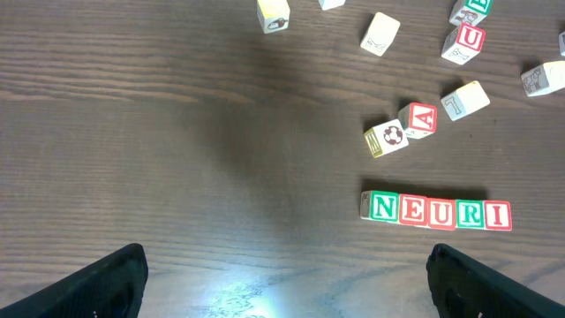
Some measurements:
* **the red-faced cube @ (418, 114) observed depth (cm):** 31
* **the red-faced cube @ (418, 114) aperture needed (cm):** 4
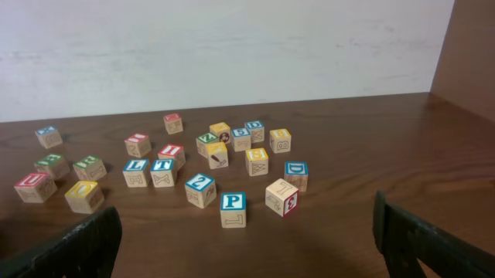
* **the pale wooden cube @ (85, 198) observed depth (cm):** 31
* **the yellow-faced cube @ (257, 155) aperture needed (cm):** 3
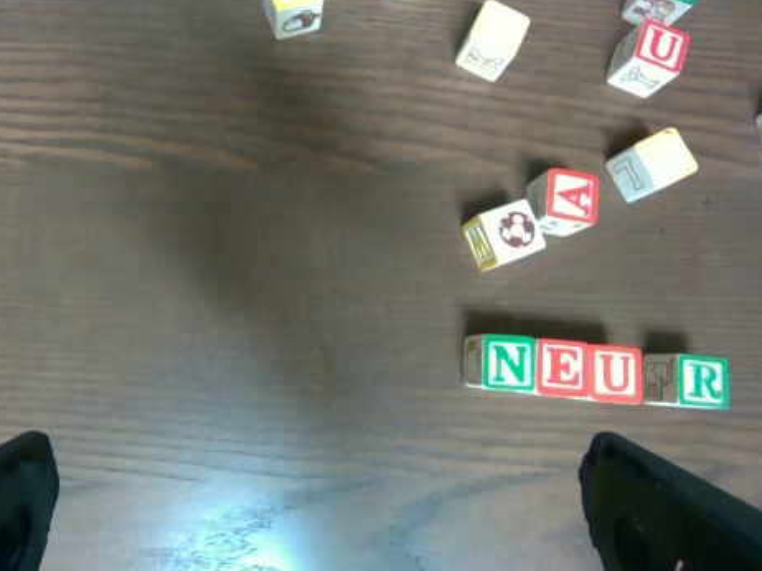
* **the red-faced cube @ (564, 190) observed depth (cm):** 31
